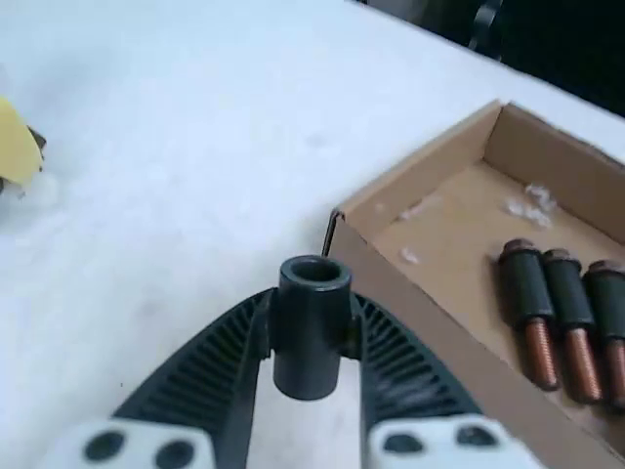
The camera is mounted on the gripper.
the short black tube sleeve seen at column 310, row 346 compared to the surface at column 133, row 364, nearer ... the short black tube sleeve seen at column 310, row 346
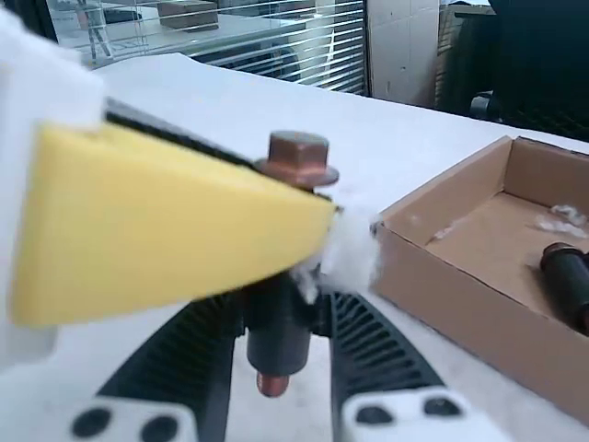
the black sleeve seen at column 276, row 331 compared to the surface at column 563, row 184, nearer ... the black sleeve seen at column 276, row 331
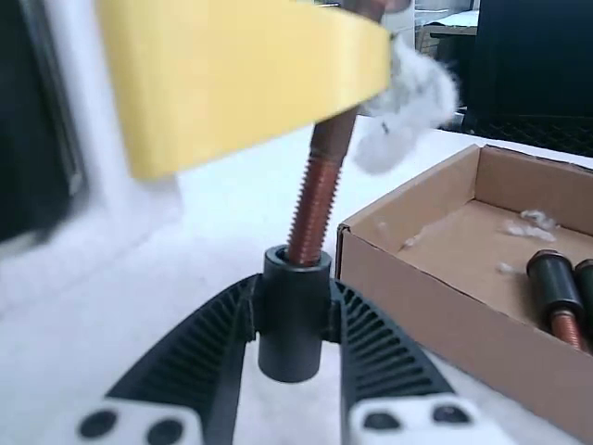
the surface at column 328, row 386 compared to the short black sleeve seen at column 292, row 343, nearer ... the short black sleeve seen at column 292, row 343
